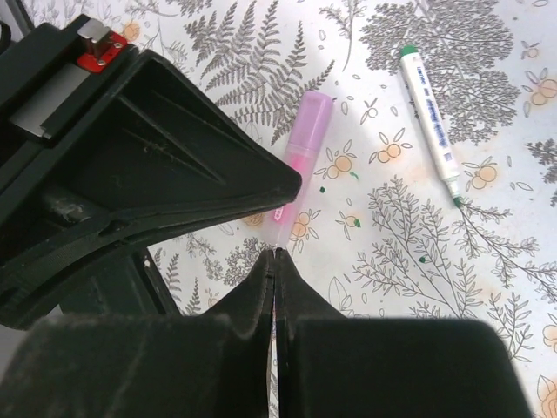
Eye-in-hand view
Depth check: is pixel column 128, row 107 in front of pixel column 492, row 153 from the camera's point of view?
yep
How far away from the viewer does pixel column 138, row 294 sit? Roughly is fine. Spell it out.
thirty-three centimetres
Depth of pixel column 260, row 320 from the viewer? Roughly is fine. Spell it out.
seven centimetres
